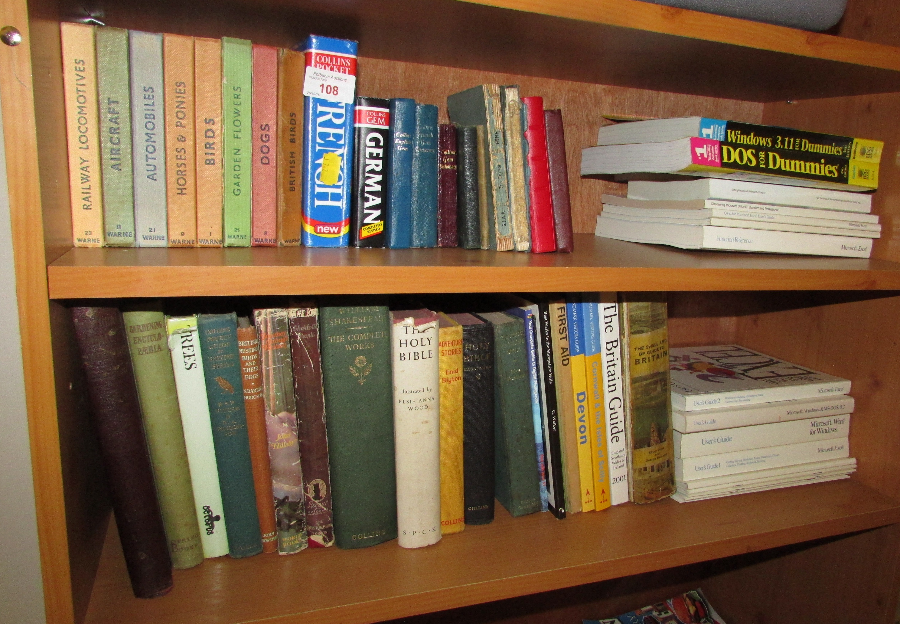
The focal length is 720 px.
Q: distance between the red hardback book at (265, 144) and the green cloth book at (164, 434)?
roughly 22.7cm
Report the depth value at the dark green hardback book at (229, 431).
roughly 54.9cm
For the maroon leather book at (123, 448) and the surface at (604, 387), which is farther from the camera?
the surface at (604, 387)
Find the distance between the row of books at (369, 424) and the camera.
roughly 56.8cm
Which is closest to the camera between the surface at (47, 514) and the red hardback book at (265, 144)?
the surface at (47, 514)
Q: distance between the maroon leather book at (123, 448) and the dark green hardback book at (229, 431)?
roughly 7.5cm
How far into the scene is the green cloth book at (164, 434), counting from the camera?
roughly 53.1cm
